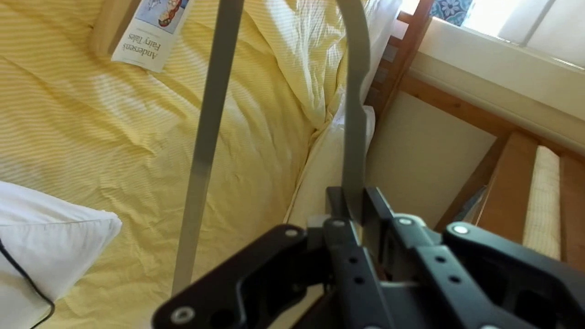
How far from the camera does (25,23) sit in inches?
17.31

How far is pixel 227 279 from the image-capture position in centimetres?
9.6

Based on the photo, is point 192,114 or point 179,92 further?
point 192,114

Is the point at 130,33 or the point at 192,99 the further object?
the point at 192,99

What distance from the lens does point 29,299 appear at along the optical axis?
1.518 ft

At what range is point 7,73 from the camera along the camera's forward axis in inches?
17.91

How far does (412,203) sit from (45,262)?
1534 mm

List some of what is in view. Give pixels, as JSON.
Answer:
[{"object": "pale coat hanger", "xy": [201, 165]}, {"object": "dark cord", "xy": [25, 275]}]

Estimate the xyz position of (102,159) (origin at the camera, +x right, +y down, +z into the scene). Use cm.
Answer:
(-36.9, -1.5, 64.6)

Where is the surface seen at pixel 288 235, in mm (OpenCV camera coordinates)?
(-2, 24, 117)

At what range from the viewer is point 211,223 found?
109.6 cm

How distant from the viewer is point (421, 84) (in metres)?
1.46

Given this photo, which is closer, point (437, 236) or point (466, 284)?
point (466, 284)

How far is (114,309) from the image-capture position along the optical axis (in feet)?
2.98

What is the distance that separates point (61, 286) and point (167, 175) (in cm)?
35.7

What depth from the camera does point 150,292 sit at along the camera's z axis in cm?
98.4

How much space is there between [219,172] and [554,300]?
935 mm

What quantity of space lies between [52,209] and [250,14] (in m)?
0.51
